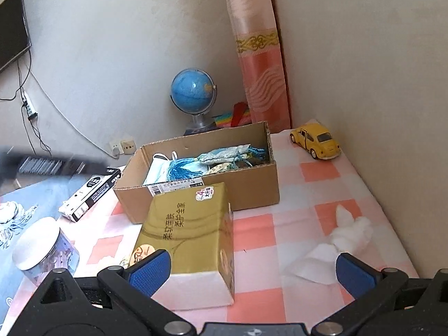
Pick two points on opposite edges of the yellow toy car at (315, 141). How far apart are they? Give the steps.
Physical span ≈ 5.2 cm
Opposite edges: (308, 152), (326, 128)
Apparent span = √((326 - 308)² + (152 - 128)²) = 30 px
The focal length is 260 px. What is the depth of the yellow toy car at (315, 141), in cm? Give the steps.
Distance from the camera = focal length · physical span / apparent span = 260 · 5.2 / 30 = 45.1 cm
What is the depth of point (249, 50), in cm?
75.5
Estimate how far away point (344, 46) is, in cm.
31.1
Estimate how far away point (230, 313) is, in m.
0.228
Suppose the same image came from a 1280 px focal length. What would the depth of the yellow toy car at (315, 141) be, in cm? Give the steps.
Distance from the camera = focal length · physical span / apparent span = 1280 · 5.2 / 30 = 221.9 cm
